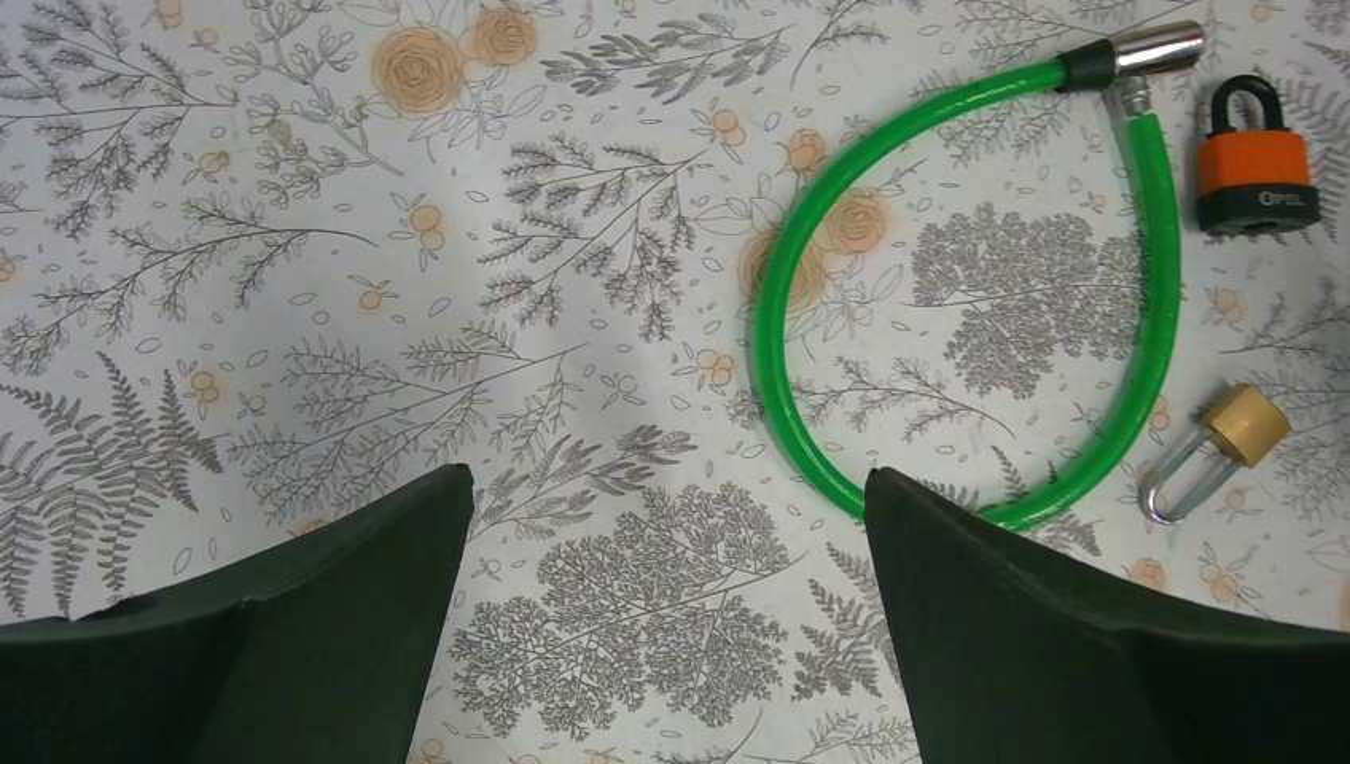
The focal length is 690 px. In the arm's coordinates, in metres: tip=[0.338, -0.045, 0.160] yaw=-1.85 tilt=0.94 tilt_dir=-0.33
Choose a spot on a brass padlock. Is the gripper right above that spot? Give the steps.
Brass padlock: at (1244, 422)
Going straight down, the gripper lands at: (647, 455)
Error right in the image ~ 0.267 m
Error up in the image ~ 0.015 m
Image right, in the arm's axes = (cos(yaw), sin(yaw)) = (cos(-1.85), sin(-1.85)) = (-0.276, -0.961)
Image up, in the arm's axes = (-sin(yaw), cos(yaw)) = (0.961, -0.276)
Move = error right * image right + error up * image up = 0.267 * (-0.276, -0.961) + 0.015 * (0.961, -0.276) = (-0.059, -0.261) m
Goal = tip + move = (0.338, -0.045) + (-0.059, -0.261) = (0.279, -0.306) m
Length of the move = sqrt((-0.059)**2 + (-0.261)**2) = 0.268 m
Lined up (within 0.02 m)? 0.268 >= 0.02, so no
